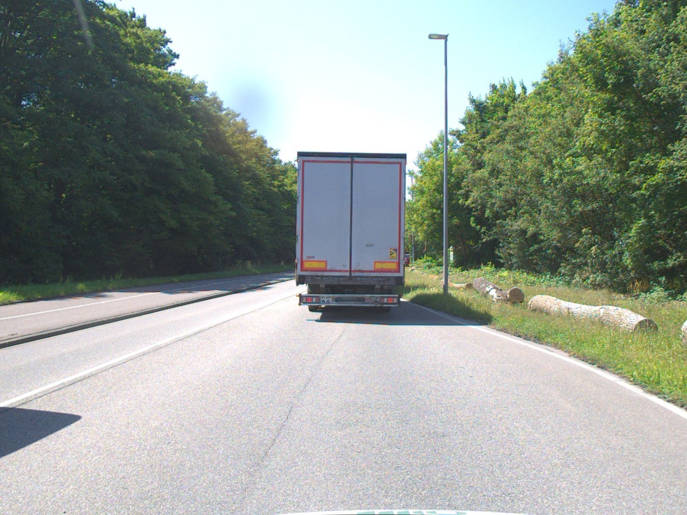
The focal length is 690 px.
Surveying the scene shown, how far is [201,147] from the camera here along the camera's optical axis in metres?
51.2

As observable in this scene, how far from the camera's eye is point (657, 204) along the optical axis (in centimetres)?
2377

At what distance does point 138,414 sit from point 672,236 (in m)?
21.5

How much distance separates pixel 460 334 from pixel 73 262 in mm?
28160

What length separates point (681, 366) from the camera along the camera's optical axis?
7.74 m

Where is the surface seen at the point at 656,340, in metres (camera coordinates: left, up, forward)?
(-4.82, -1.22, 10.49)

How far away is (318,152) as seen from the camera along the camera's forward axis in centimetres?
1573

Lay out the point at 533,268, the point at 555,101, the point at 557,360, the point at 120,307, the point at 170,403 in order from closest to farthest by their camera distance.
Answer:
the point at 170,403
the point at 557,360
the point at 120,307
the point at 555,101
the point at 533,268

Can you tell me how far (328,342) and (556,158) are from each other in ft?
57.1

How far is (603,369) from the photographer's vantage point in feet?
29.9

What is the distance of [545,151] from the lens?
89.8 feet

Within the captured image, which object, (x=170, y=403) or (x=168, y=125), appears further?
(x=168, y=125)

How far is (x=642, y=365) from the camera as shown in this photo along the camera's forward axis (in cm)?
833

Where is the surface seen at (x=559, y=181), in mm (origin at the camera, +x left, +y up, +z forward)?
(-7547, 2536, 23895)

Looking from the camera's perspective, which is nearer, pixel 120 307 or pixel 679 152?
pixel 679 152

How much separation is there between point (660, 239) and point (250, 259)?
158ft

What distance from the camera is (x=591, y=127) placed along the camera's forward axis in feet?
67.2

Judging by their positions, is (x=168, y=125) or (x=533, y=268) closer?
(x=533, y=268)

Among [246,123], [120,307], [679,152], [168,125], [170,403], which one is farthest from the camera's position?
[246,123]

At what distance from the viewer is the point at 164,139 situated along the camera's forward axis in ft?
132

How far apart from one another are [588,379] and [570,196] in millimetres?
19418

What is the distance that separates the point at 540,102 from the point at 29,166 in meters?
26.3

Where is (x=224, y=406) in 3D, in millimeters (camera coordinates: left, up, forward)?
(1224, -1459, 7208)
